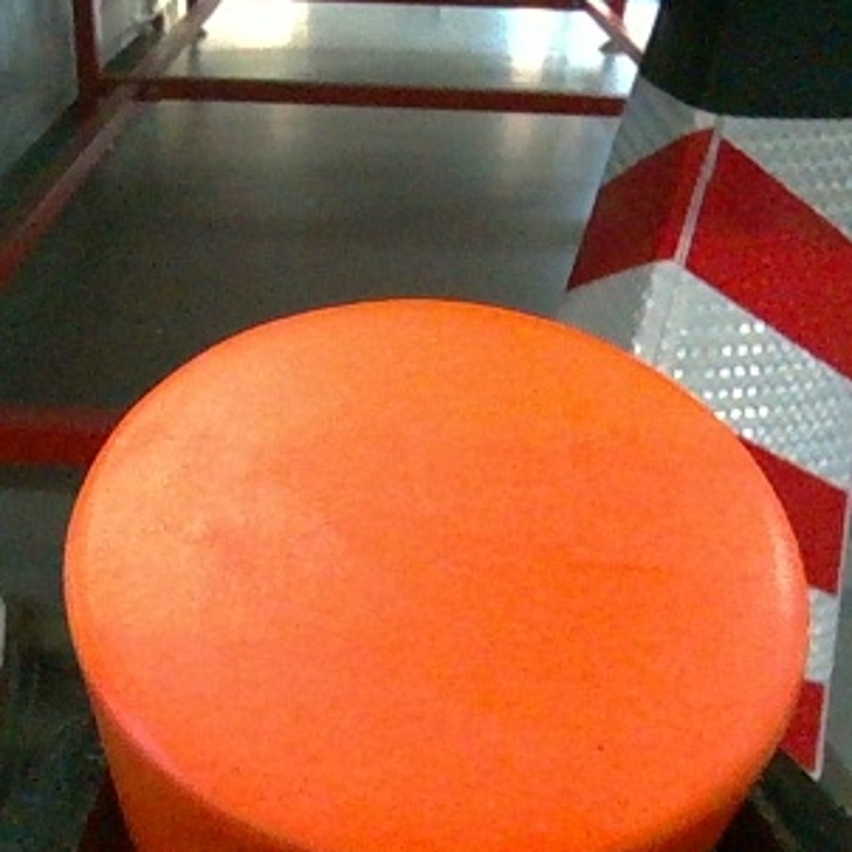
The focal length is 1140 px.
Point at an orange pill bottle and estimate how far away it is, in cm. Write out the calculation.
Pixel: (435, 585)
Edge pixels: (120, 795), (804, 611)
Apparent size = sqrt((804 - 120)**2 + (795 - 611)**2) = 708 px
Actual size ~ 4.1 cm
Distance from the camera = focal length * actual size / apparent size = 1140 * 4.1 / 708 = 6.6 cm
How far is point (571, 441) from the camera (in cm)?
7.0
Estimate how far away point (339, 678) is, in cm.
6.2
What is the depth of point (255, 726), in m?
0.061
